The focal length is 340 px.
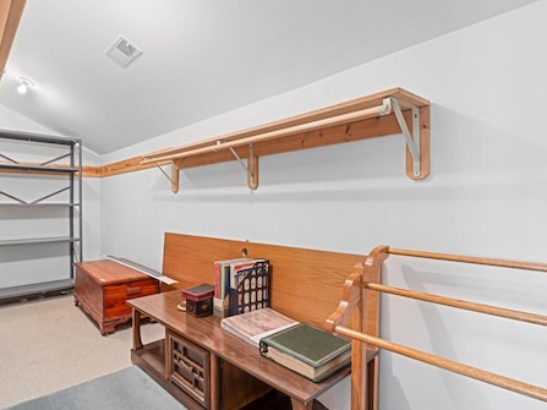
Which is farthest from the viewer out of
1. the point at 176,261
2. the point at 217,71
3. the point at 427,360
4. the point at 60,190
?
the point at 60,190

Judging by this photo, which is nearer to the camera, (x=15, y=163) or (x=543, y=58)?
(x=543, y=58)

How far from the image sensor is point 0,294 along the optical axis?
3477 millimetres

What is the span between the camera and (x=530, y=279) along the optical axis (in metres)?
1.31

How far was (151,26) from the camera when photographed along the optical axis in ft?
6.43

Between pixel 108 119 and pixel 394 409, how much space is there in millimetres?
3438

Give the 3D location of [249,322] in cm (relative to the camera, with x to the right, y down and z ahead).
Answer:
(-14, 64, 184)

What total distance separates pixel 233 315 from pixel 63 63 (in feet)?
7.92

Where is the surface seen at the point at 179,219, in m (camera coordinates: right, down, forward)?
(-0.87, 0.13, 3.01)

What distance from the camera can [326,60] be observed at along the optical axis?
1.79 metres

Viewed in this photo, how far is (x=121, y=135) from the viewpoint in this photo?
3665 mm

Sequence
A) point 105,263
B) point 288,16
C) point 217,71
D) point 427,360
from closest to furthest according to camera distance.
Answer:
point 427,360 < point 288,16 < point 217,71 < point 105,263

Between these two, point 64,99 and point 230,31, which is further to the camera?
point 64,99

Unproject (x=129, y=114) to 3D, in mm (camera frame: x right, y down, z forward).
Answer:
(-1403, -877, 3123)

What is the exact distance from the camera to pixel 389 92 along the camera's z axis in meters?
1.30

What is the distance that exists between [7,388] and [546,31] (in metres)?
3.23

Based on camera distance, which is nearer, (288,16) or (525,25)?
(525,25)

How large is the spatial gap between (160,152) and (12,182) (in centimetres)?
273

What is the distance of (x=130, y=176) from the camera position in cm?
385

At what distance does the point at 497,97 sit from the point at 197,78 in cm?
173

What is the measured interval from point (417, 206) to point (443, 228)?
138mm

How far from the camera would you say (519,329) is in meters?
1.34

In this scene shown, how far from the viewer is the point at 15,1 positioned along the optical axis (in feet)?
3.13
